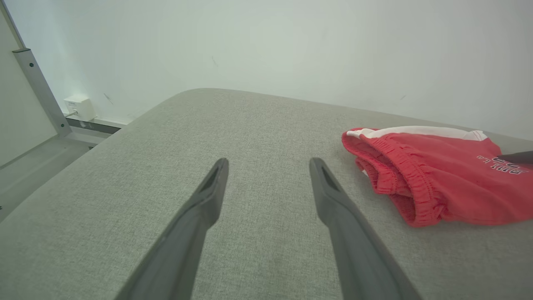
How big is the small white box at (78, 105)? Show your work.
Physical size ~ 11.0 cm
Edges: (75, 95), (85, 121)
Size in pixels = sqrt((85 - 75)**2 + (121 - 95)**2) = 28 px
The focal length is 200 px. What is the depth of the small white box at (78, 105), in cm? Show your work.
Depth = focal length * physical size / size in pixels = 200 * 11.0 / 28 = 78.6 cm
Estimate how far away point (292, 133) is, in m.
0.321
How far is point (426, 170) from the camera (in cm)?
19.1
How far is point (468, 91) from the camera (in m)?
0.547
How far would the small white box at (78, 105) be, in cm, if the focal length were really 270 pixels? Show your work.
Depth = focal length * physical size / size in pixels = 270 * 11.0 / 28 = 106.1 cm
